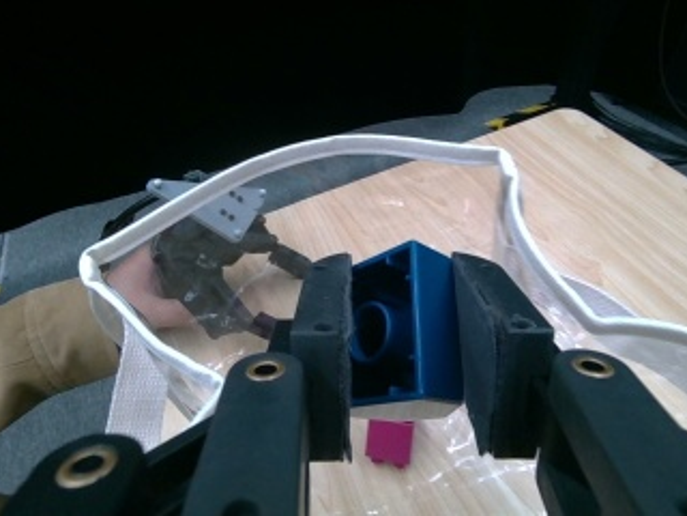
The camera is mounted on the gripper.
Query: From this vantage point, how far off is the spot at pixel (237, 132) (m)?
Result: approx. 1.35 m
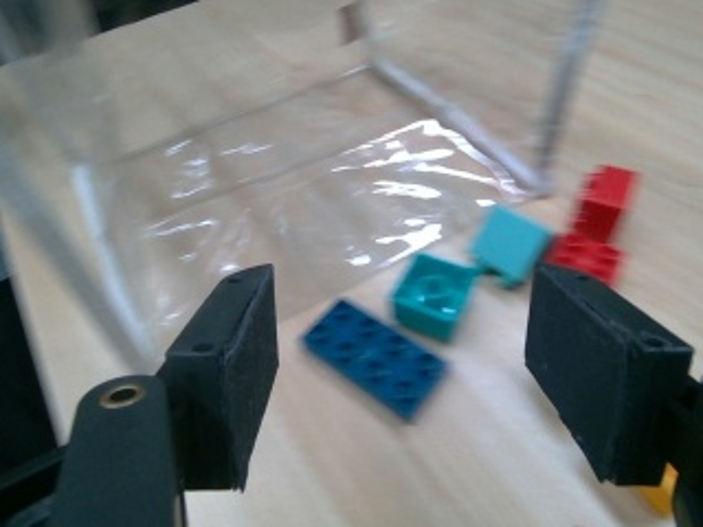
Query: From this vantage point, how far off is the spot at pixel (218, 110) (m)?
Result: approx. 0.38 m
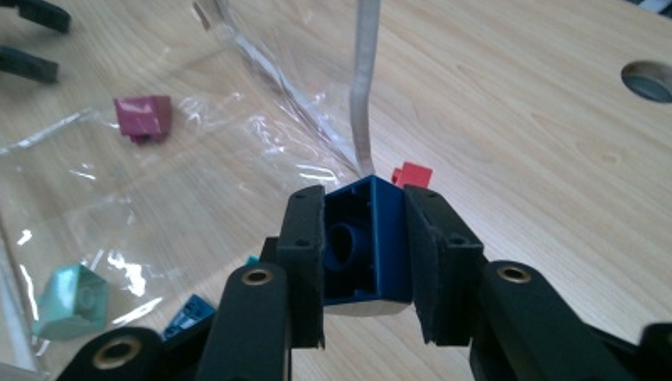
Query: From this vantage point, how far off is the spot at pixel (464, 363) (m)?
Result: approx. 0.20 m
